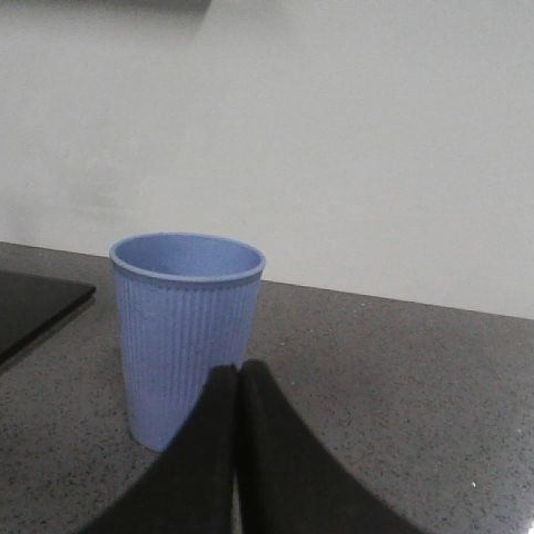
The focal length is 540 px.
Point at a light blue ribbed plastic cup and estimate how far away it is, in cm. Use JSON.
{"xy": [186, 286], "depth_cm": 25.0}
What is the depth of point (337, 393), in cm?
37.6
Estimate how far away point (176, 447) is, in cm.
8.0
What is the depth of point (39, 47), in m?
0.567
